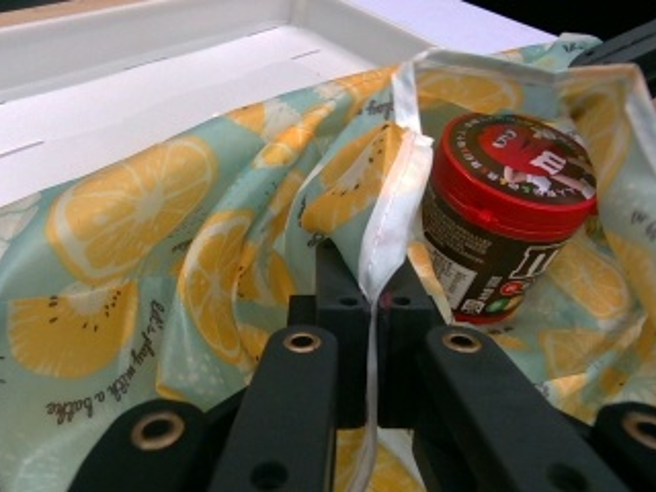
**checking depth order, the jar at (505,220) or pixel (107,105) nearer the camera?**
jar at (505,220)

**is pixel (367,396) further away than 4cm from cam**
Yes.

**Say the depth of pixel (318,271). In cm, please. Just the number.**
9.1

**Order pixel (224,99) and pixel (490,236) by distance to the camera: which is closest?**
pixel (490,236)

